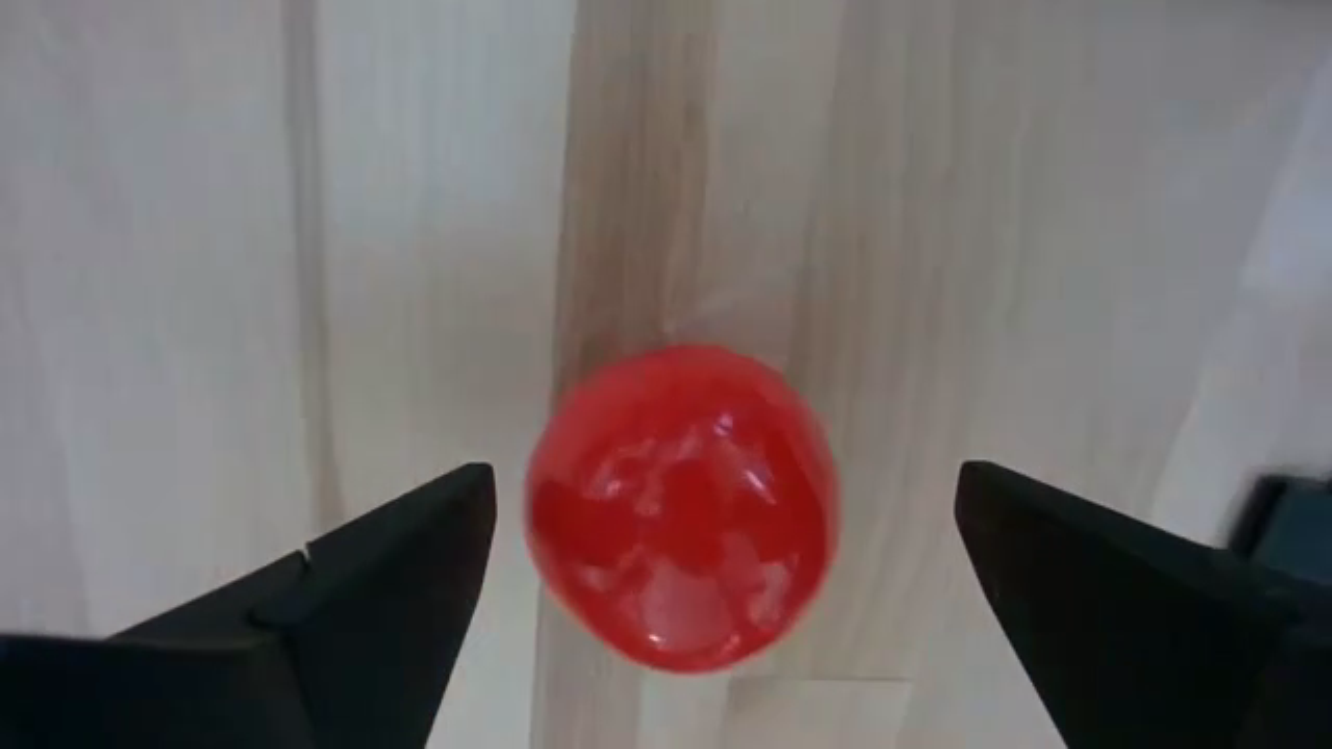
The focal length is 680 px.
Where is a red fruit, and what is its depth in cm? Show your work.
Pixel: (681, 510)
Edges: (612, 365), (755, 652)
Size in pixels = sqrt((755 - 612)^2 + (652 - 365)^2) = 321 px
Real size ≈ 4.8 cm
Distance from the camera = focal length * real size / size in pixels = 680 * 4.8 / 321 = 10.2 cm
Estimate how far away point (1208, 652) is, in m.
0.064
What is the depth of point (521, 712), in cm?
15.2
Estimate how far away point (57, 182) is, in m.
0.111
